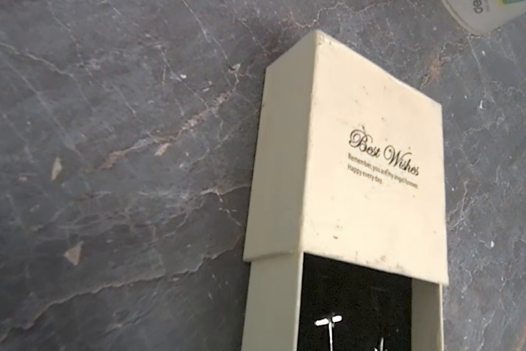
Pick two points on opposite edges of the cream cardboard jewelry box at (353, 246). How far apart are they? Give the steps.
Real span: about 8.3 cm
Opposite edges: (245, 240), (446, 252)
Span in the image = sqrt((446 - 245)^2 + (252 - 240)^2) = 201 px
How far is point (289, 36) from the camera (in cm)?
19.7
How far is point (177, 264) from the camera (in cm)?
14.0
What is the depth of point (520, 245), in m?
0.289
